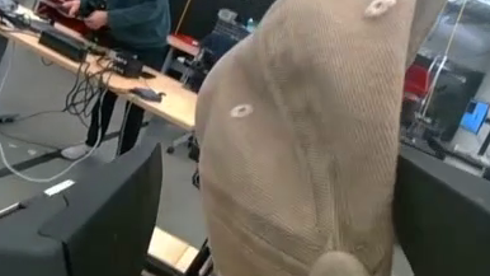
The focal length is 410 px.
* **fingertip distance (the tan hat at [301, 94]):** 0.02 m
